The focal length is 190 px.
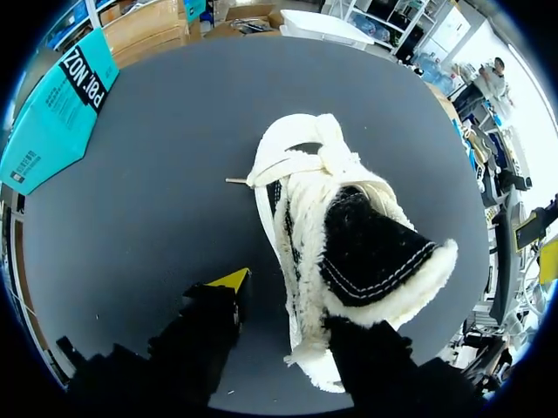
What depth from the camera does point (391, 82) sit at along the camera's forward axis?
28.6 centimetres

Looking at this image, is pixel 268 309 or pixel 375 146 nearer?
pixel 268 309

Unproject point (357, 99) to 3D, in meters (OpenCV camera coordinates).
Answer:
(0.121, -0.165, 0.236)

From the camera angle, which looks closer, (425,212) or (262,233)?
(262,233)

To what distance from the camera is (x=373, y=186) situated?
0.316 ft

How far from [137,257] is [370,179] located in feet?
0.684

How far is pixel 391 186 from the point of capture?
0.202 m

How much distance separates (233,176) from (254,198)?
31mm

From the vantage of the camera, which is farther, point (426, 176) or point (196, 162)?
point (426, 176)

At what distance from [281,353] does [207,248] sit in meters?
0.126

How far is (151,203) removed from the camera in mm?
154

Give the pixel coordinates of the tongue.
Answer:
[370, 253]

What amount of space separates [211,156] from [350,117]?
7.39 inches

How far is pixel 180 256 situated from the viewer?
14.6cm

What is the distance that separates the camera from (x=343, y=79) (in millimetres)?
247

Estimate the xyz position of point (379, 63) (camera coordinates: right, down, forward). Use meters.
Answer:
(0.248, -0.356, 0.308)

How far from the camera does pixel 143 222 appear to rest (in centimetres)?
14.7

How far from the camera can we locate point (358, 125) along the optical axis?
0.718ft
